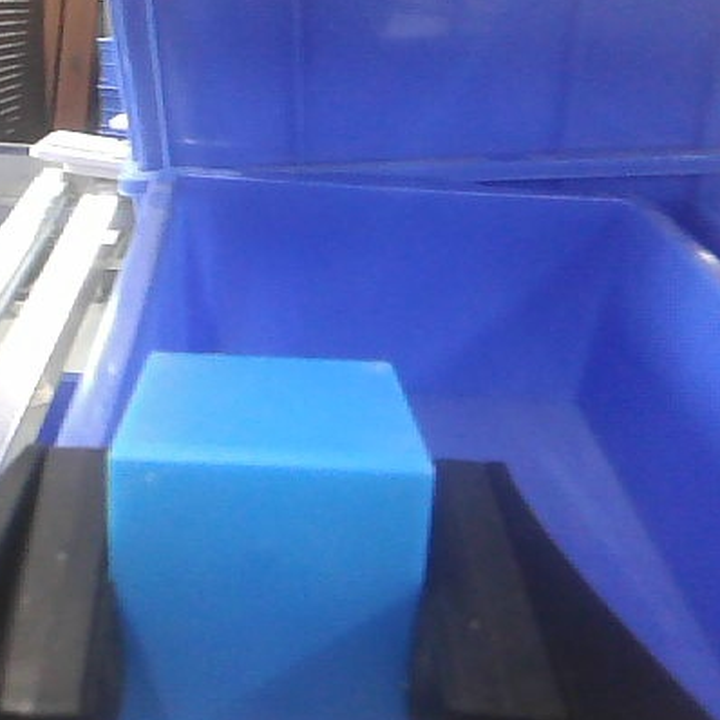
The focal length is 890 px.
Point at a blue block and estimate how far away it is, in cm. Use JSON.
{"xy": [272, 547], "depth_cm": 9.8}
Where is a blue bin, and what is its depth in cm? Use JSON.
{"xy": [621, 346], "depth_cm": 60.8}
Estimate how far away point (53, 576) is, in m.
0.094
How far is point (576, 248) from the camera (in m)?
0.641
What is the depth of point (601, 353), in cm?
63.7
